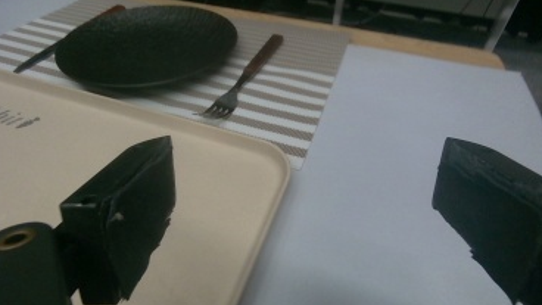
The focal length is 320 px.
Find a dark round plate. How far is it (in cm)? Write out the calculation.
Location: (145, 46)
Opposite edges: (58, 46), (233, 46)
Size in pixels = 233 - 58 = 175 px
True size: about 20.4 cm
Depth = focal length * true size / size in pixels = 320 * 20.4 / 175 = 37.3 cm
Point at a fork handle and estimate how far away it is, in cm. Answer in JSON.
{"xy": [268, 49], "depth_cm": 39.9}
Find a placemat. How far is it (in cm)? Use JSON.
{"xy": [284, 96], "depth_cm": 34.1}
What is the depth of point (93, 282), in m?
0.07
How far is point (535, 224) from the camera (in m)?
0.06
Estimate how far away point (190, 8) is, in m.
0.45
